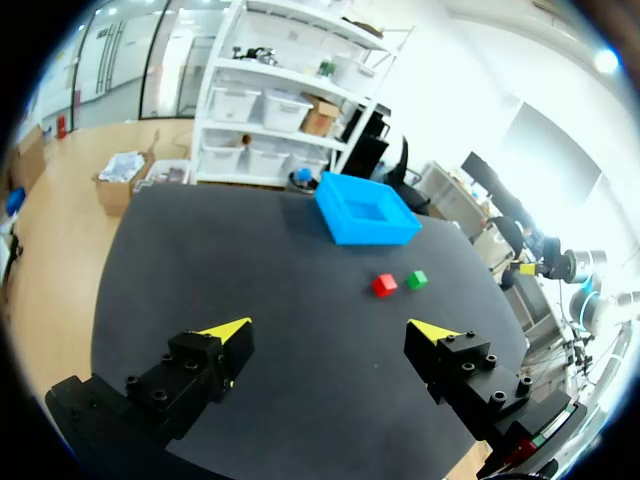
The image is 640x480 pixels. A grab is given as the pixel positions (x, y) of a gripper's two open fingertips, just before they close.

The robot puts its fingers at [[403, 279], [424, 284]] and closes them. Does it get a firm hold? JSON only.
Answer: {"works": true}

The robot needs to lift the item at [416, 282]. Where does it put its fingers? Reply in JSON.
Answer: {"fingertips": [[408, 271], [420, 293]]}

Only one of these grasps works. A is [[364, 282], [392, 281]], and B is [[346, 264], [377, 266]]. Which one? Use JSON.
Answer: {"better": "A", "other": "misses"}

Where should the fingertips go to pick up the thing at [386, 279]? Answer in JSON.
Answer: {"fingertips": [[372, 298], [398, 289]]}

